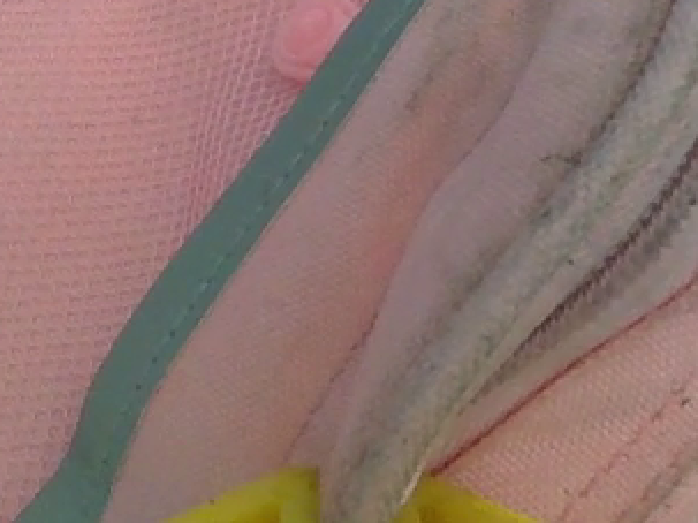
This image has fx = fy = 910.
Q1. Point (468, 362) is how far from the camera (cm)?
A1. Estimated at 8.4 cm.

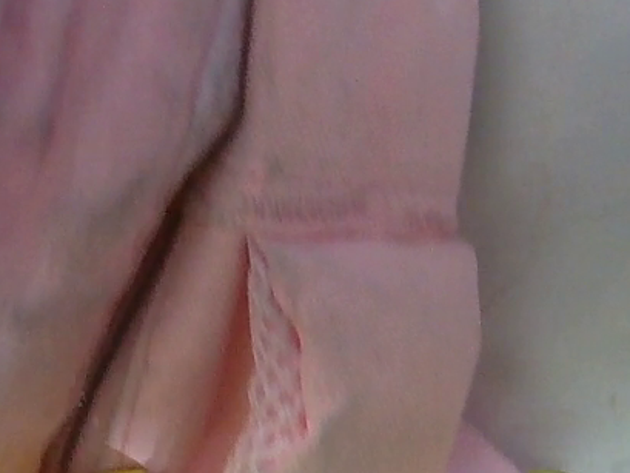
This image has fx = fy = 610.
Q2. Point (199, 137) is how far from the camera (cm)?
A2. Estimated at 8.4 cm.

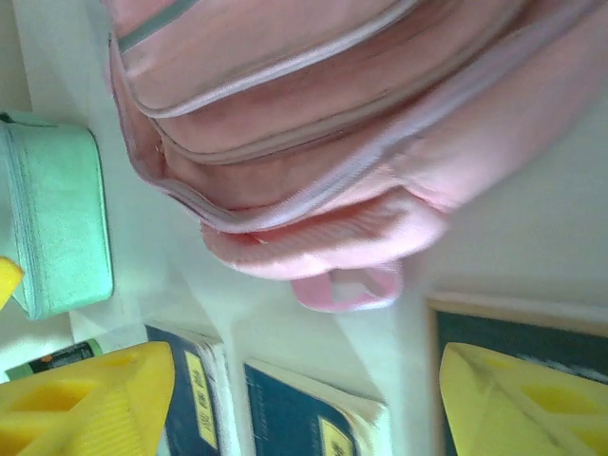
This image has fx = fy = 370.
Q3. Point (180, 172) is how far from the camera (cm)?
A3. Estimated at 24.2 cm.

